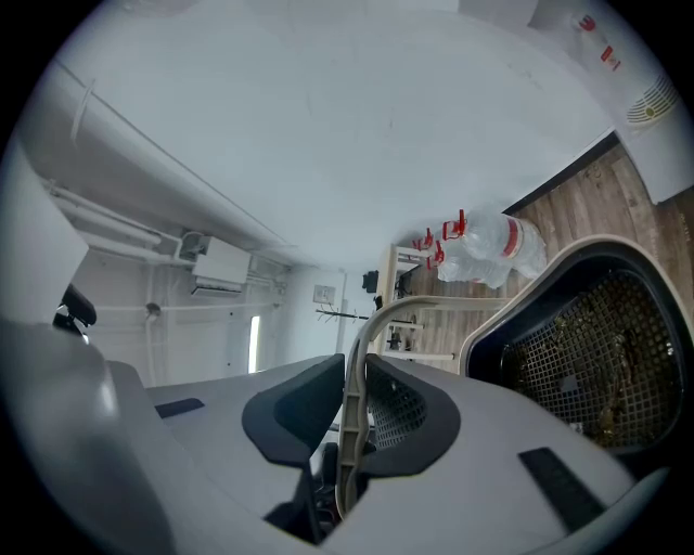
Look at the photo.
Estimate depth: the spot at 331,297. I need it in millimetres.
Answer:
3246 millimetres.
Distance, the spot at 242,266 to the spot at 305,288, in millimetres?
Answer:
1466 millimetres.
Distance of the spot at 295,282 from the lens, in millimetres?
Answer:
3243 millimetres.
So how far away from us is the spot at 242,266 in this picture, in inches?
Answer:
75.3 inches.
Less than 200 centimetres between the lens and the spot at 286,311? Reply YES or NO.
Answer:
NO.
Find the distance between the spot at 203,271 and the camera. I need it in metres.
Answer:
1.352 metres.
